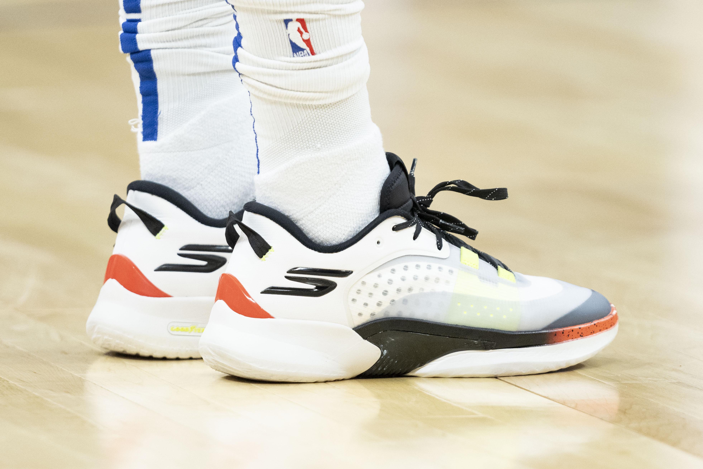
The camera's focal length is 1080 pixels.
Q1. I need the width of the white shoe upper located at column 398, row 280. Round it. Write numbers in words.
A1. eleven centimetres

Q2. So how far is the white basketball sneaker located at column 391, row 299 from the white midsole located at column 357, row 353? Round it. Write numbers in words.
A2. five centimetres

